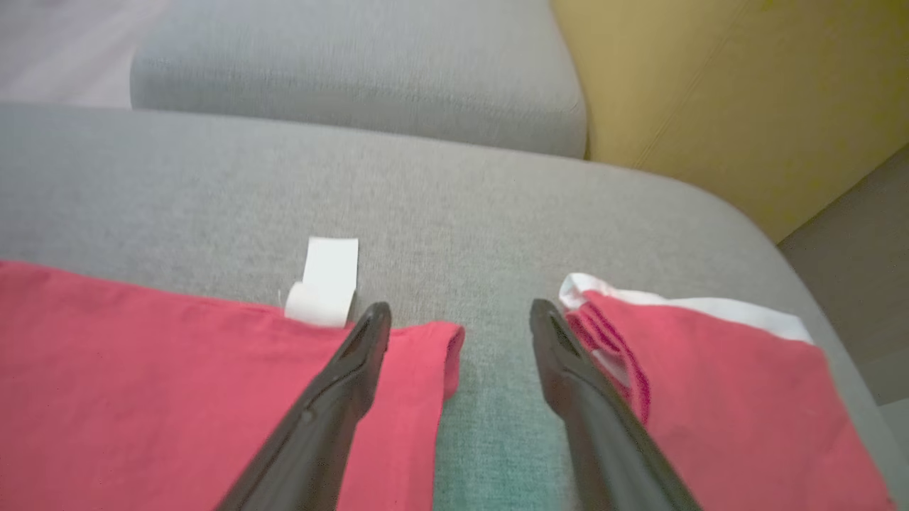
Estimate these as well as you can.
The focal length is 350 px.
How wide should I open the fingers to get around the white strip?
1.1 inches
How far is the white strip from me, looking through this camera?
6.6 inches
